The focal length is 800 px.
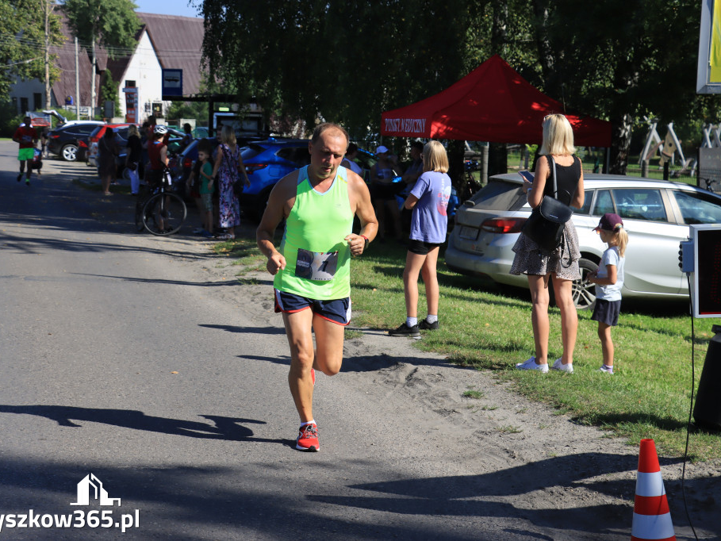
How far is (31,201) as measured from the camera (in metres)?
20.2

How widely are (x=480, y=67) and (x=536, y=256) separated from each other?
8105 millimetres

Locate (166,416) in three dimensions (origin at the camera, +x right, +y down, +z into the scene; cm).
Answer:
(-133, 101, 551)

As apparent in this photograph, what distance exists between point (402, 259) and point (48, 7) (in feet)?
231

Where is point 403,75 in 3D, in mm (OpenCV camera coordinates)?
(830, -3770, 15467)

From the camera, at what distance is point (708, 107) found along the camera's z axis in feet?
47.8

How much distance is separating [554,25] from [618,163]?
197 inches

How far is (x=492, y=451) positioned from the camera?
5.09 metres

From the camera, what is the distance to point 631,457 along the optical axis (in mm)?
4822

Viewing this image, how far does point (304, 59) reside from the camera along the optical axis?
56.4 ft

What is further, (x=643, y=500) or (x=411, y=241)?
(x=411, y=241)

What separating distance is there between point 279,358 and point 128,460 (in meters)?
2.59

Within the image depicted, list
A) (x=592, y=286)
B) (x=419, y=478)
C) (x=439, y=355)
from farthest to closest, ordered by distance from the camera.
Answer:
(x=592, y=286) → (x=439, y=355) → (x=419, y=478)

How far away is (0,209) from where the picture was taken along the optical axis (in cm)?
1844

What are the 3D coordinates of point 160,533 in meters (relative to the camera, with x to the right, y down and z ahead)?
(-0.96, 1.26, 3.83)

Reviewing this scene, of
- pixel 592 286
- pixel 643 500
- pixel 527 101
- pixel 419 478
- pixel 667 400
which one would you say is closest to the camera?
pixel 643 500

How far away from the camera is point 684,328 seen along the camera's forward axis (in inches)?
374

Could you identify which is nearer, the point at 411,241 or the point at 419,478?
the point at 419,478

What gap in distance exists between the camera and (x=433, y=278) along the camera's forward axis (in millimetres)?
7948

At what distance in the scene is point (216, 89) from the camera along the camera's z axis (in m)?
19.3

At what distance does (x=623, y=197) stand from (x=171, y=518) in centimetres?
754

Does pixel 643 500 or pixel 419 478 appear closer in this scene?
pixel 643 500

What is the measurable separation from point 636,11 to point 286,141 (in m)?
7.69
